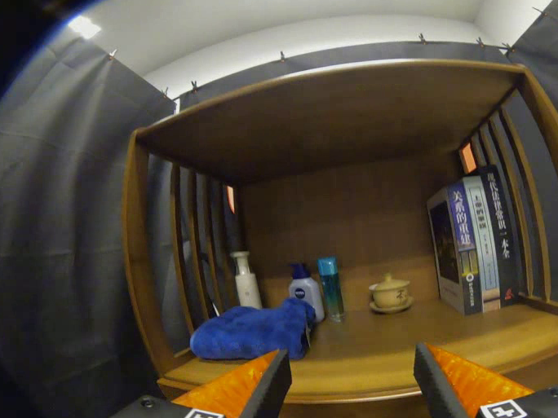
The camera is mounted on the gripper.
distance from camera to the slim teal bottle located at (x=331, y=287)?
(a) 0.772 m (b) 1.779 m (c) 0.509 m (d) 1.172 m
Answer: (c)
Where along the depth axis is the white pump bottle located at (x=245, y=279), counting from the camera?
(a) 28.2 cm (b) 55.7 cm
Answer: (b)
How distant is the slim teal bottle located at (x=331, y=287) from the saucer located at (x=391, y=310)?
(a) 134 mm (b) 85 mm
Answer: (a)
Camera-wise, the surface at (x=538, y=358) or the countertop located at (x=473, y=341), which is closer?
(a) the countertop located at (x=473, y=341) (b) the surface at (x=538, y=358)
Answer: (b)
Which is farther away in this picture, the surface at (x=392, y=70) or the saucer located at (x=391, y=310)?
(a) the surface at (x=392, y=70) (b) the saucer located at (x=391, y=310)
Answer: (b)
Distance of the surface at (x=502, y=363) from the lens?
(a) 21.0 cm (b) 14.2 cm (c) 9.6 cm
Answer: (b)
